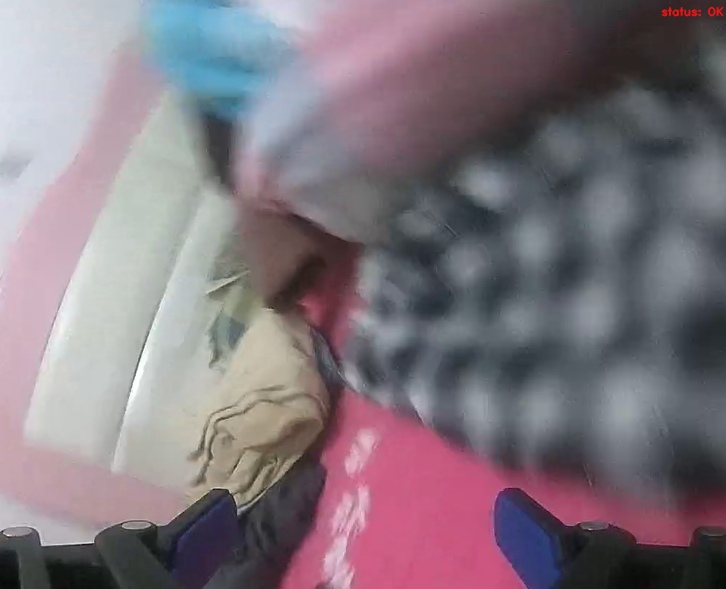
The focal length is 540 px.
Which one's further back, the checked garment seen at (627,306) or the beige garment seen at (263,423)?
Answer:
The beige garment sits farther back.
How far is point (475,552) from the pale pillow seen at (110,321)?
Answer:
Around 90.0 cm, point to point.
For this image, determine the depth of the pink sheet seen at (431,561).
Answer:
I'd estimate 27.9 cm.
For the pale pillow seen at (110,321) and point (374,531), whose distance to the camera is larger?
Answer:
Looks like the pale pillow seen at (110,321).
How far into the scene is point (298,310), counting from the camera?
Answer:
It's about 63.3 cm away.
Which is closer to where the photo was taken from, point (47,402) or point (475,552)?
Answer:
I'd say point (475,552).
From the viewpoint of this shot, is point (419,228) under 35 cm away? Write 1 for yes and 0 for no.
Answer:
0
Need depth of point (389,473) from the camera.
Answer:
I'd estimate 37.0 cm.
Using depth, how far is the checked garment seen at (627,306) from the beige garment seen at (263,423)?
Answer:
About 36.5 cm.
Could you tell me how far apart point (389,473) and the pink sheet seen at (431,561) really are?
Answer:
Looks like 9.7 cm.
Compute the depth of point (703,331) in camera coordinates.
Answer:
That's 17.1 cm.
